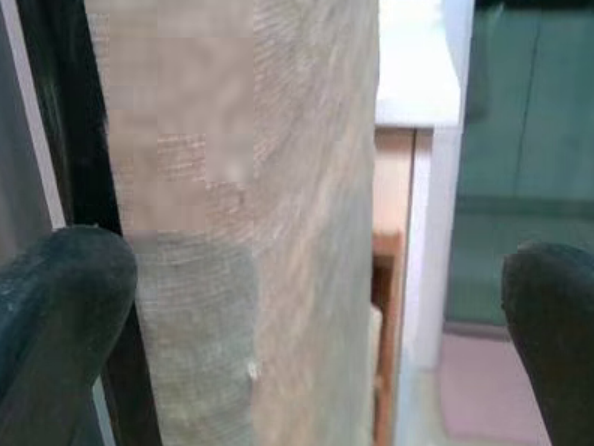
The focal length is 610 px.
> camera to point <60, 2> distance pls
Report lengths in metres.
Roughly 0.095 metres from the viewpoint.
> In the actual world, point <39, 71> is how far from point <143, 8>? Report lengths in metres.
It comes to 0.022 metres.
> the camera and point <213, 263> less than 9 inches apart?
Yep.
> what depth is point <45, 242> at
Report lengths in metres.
It's about 0.085 metres away.
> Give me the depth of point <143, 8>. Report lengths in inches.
Close to 3.8 inches.
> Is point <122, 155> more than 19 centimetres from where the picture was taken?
Nope.
